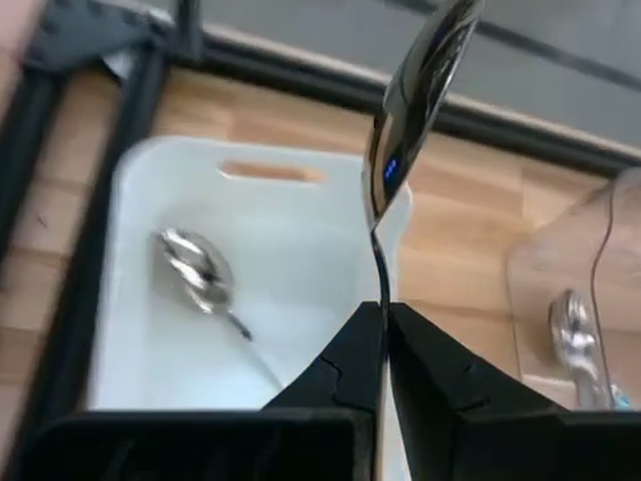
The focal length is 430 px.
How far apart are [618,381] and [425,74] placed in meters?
0.331

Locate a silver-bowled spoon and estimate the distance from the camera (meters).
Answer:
[415, 94], 0.098 meters

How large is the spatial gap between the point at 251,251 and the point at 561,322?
21.5 centimetres

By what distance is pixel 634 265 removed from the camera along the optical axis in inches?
13.74

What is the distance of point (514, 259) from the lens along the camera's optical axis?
323 mm

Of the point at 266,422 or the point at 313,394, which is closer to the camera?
the point at 266,422

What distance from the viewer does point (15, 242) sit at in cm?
24.9

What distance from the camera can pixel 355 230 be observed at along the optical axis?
297mm

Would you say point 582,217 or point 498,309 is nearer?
point 498,309

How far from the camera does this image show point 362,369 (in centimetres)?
6.9

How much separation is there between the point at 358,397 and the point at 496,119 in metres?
0.334

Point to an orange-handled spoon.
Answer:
(198, 271)

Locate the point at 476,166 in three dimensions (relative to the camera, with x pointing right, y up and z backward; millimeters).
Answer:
(125, 59, -339)

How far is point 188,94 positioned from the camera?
30.1 centimetres

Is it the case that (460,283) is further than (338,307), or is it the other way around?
(460,283)

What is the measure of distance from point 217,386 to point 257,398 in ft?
0.079

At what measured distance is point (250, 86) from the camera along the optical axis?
314mm

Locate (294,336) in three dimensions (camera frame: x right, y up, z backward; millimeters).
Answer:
(-16, -59, -268)

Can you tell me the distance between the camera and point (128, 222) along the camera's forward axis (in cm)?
21.4
